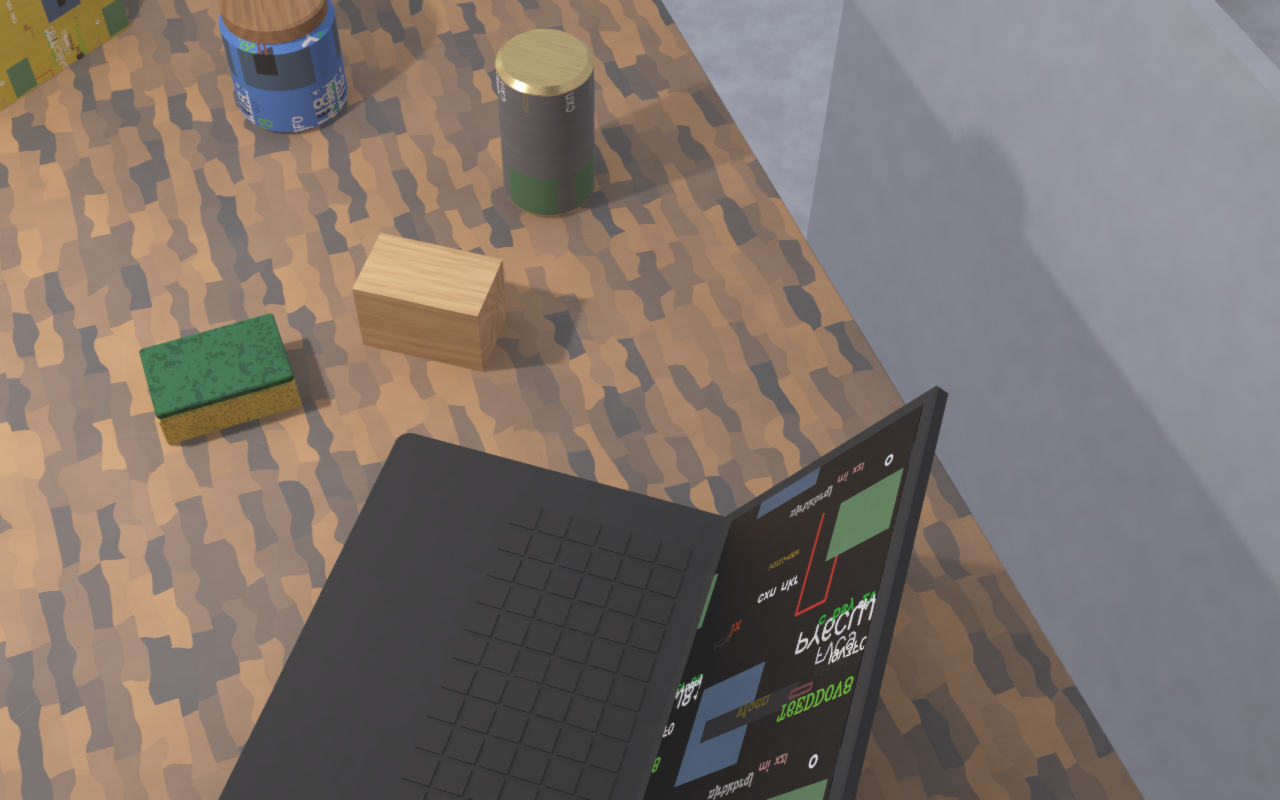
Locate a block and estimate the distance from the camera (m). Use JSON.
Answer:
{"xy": [431, 301], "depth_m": 0.973}

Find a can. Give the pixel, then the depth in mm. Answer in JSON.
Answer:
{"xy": [546, 121], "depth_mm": 1020}

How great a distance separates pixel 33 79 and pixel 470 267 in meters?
0.421

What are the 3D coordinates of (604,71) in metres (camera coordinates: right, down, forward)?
(-0.028, -0.257, 1.193)

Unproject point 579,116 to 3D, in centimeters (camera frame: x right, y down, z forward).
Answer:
(-4.1, -19.1, 102.9)

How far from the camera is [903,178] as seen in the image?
160.9 centimetres

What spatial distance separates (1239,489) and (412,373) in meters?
0.654

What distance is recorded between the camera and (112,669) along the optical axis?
0.877 meters

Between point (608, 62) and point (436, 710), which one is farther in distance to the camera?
point (608, 62)

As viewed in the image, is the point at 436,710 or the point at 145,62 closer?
the point at 436,710

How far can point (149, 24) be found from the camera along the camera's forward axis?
1215mm

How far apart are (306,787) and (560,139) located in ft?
1.503

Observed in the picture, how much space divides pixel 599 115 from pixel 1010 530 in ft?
2.310

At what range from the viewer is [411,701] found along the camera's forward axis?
855 mm

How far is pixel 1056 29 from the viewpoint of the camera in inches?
49.53

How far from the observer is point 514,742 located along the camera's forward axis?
2.762ft

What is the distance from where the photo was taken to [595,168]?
1128 mm

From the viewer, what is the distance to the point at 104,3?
1.179 metres

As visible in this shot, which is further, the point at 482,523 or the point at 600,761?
the point at 482,523
